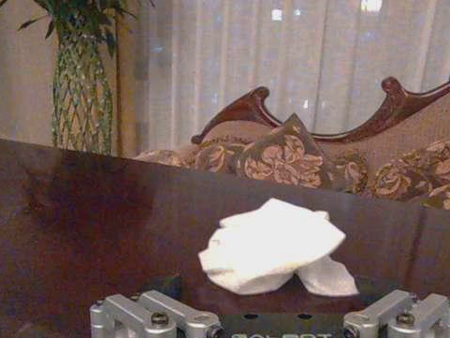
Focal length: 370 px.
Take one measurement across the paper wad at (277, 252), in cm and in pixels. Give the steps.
True size ~ 5.7 cm
Endpoints: (277, 288), (279, 199)
Size in pixels = sqrt((279 - 277)**2 + (288 - 199)**2) = 89 px
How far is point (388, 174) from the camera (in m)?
1.346
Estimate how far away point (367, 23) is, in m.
2.040
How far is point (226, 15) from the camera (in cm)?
229.4
